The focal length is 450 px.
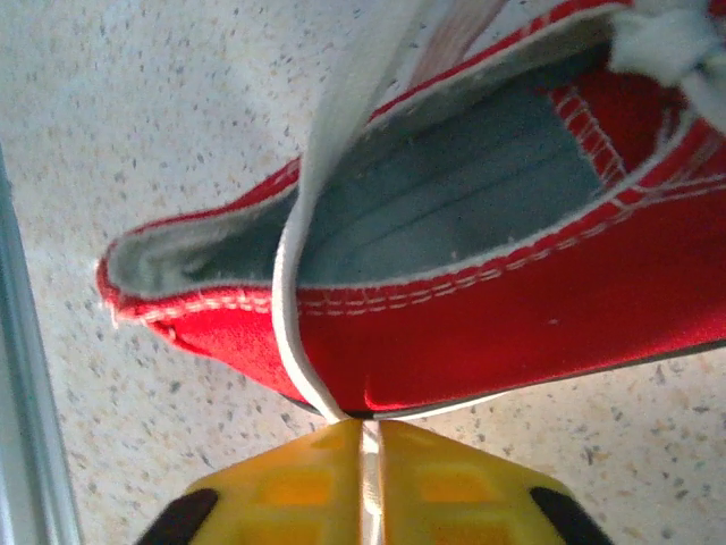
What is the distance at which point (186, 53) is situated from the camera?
194mm

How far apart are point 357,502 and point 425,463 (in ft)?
0.048

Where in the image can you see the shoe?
(511,308)

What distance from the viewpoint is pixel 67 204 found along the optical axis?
0.209 m

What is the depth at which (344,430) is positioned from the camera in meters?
0.083

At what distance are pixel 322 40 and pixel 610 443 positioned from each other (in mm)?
160

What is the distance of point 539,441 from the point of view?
4.42 inches

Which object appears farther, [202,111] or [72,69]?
[72,69]

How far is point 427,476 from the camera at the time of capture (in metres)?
0.070

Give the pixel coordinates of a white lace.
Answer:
(309, 217)

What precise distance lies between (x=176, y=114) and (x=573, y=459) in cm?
19.3

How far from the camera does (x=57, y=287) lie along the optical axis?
0.658ft

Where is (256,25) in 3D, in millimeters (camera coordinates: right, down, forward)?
(-44, -103, 180)

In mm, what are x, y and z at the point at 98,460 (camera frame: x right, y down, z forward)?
(-104, 71, 171)

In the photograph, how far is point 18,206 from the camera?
0.737ft

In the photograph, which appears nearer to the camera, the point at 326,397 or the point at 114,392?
the point at 326,397

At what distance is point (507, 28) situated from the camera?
13.6cm

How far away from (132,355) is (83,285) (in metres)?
0.046

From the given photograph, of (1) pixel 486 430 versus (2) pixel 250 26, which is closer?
(1) pixel 486 430
